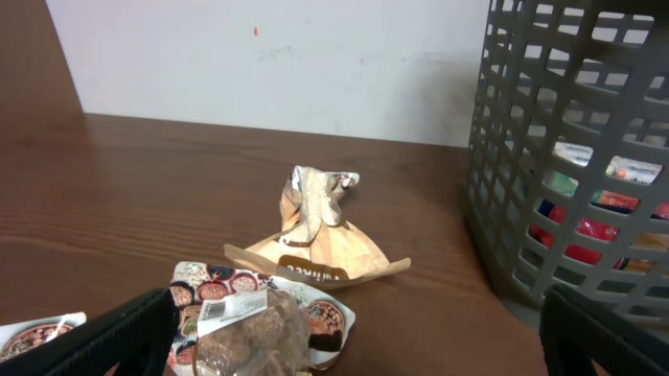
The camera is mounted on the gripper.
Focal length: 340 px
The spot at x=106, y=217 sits 38.8 cm from the camera.
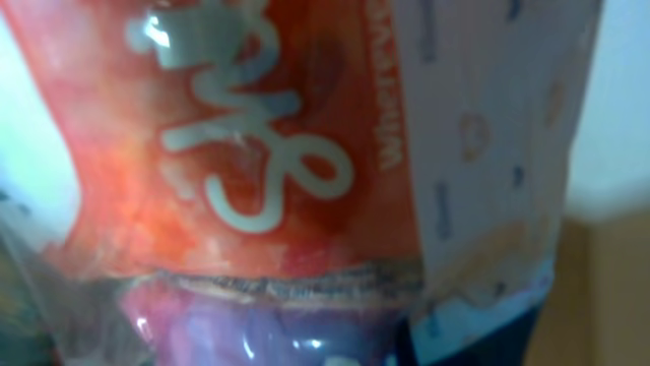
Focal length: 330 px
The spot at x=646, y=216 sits 44.4 cm from the camera.
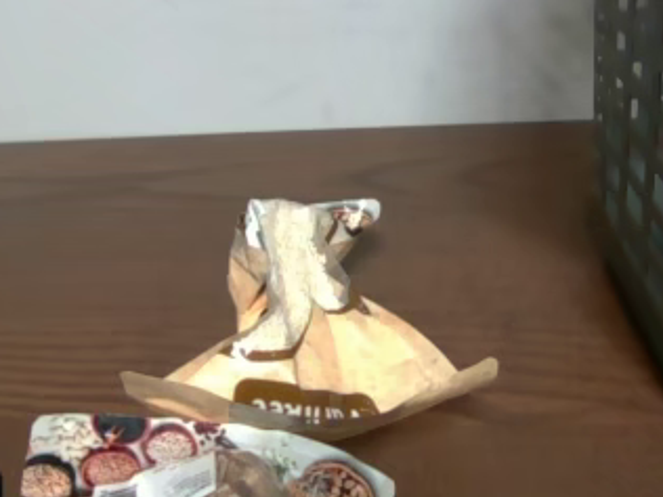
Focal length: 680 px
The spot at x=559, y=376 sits 34.4 cm from the camera.
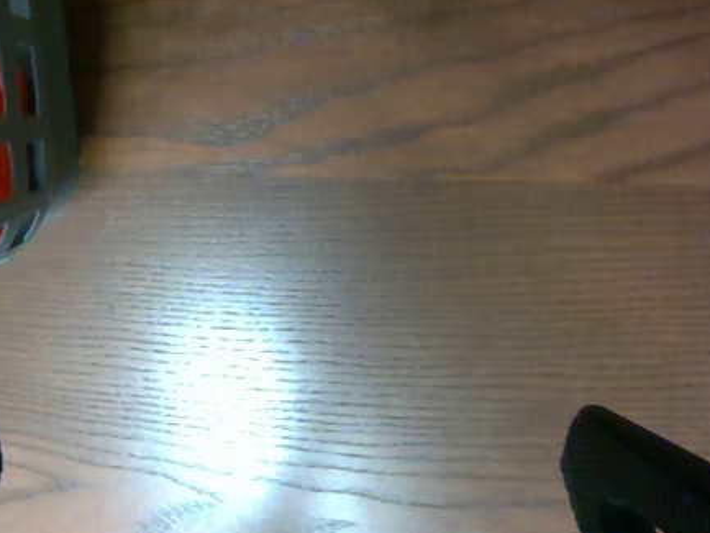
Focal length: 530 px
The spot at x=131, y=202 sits 24.6 cm from the camera.
